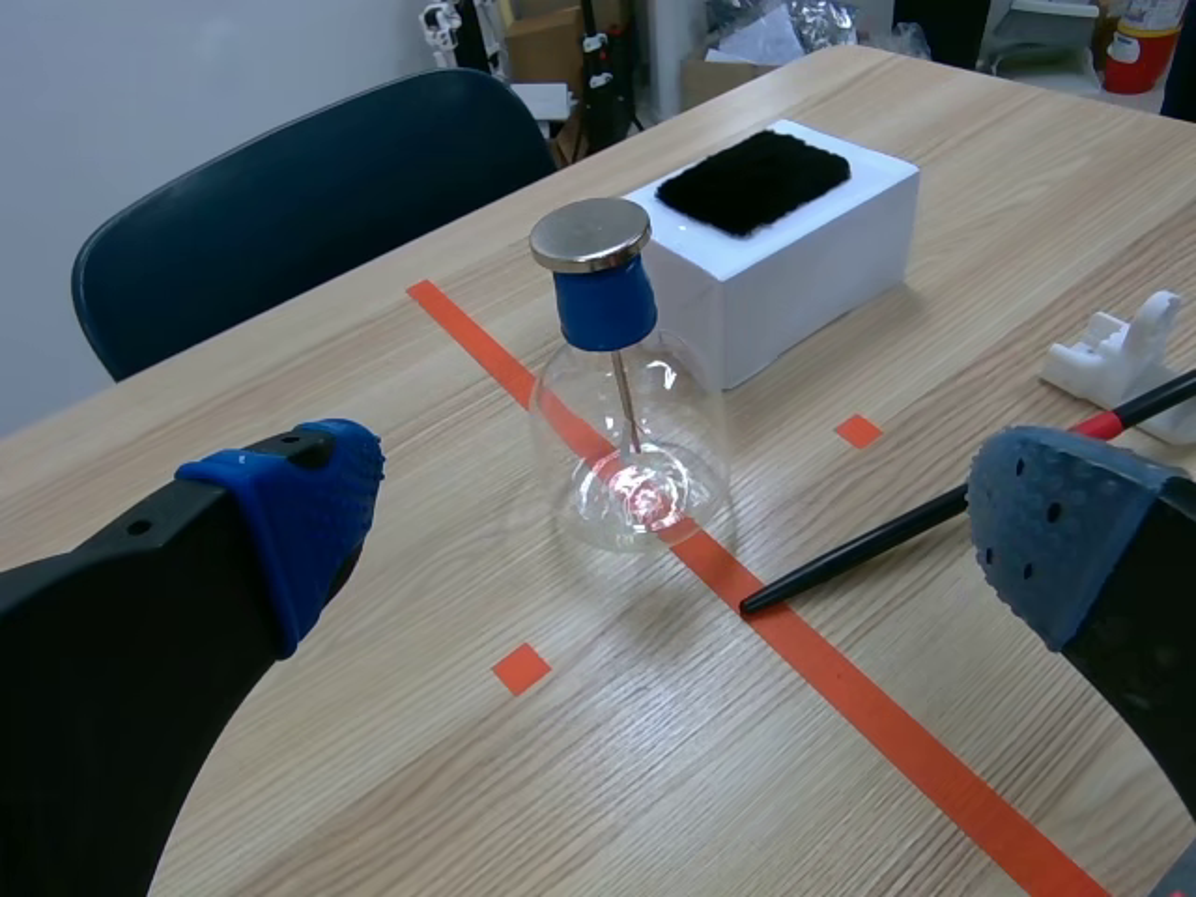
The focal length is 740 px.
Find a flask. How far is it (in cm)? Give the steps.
Location: (628, 428)
Edge pixels: (537, 381), (707, 368)
Apparent size = √((707 − 537)² + (381 − 368)²) = 170 px
Physical size ≈ 7.8 cm
Distance from the camera = focal length × physical size / apparent size = 740 × 7.8 / 170 = 34.0 cm
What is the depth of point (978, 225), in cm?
51.1
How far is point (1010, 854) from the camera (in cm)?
25.3
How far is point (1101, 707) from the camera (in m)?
0.282
